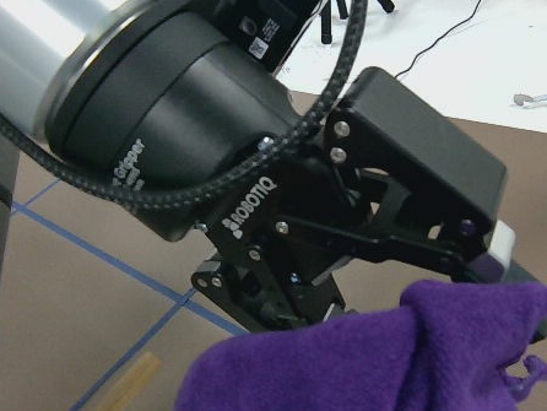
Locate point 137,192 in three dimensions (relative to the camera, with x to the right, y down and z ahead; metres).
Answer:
(-0.049, -0.005, 0.209)

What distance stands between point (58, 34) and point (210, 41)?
52 mm

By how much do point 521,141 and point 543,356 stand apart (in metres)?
0.30

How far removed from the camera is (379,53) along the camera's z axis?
1.17m

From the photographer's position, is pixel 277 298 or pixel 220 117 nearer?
pixel 220 117

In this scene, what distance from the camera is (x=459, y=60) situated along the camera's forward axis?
105.3 centimetres

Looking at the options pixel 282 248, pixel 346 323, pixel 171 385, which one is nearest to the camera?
pixel 346 323

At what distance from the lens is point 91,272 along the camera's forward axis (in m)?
0.73

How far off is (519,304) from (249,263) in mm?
112

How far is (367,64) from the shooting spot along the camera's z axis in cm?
114.7

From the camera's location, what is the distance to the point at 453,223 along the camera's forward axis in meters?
0.21

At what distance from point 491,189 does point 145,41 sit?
0.456ft

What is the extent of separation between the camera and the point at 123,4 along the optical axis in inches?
7.98

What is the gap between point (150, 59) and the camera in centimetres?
20.2

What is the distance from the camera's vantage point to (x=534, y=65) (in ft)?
3.17

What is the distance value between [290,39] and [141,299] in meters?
0.48

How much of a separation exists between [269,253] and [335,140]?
60 millimetres

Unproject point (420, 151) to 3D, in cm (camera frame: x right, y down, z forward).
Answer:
(5.3, -1.9, 20.2)

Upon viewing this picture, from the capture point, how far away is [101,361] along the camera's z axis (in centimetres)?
61.9

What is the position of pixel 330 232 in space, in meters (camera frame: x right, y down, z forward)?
(0.022, 0.010, 0.220)

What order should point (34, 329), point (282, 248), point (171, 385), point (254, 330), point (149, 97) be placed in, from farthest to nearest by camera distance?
point (34, 329), point (171, 385), point (254, 330), point (282, 248), point (149, 97)

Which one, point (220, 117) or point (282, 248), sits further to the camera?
point (282, 248)
